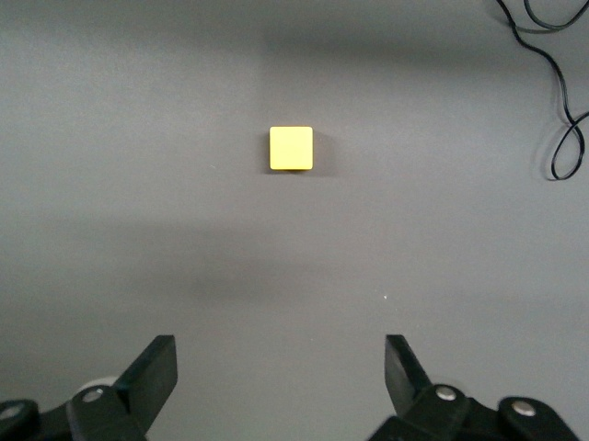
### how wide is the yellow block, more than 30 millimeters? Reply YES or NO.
YES

